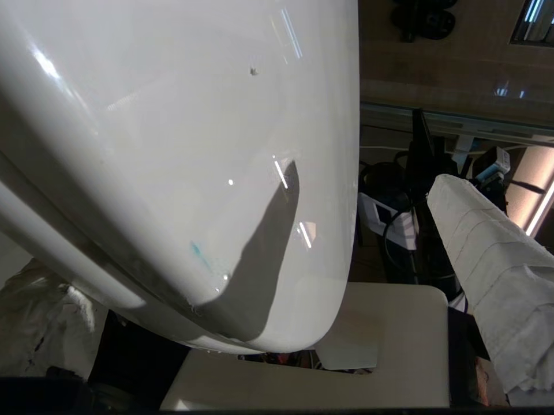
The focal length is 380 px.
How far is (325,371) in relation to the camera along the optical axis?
337 millimetres

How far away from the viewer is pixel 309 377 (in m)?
0.34

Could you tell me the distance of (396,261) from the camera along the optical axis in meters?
0.64

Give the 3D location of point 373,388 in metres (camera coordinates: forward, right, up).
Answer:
(0.311, 0.078, -0.149)

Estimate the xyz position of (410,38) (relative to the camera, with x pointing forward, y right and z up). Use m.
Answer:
(1.566, 0.533, 0.684)

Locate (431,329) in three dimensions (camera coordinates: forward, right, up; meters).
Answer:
(0.333, 0.133, -0.106)

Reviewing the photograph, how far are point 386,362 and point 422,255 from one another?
35.8cm

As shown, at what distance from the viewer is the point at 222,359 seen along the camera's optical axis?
382 millimetres

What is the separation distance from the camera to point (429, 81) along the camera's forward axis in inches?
63.32

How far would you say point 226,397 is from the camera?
34.4cm

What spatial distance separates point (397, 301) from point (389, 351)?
5.2cm

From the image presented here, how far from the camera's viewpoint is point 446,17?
1.50 metres

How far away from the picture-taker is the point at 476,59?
153.8 cm

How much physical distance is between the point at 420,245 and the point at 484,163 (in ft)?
0.52

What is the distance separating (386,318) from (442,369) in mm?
65

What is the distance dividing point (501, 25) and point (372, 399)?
162.6 centimetres

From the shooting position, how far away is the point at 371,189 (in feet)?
2.03

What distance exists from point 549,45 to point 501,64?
0.15 m
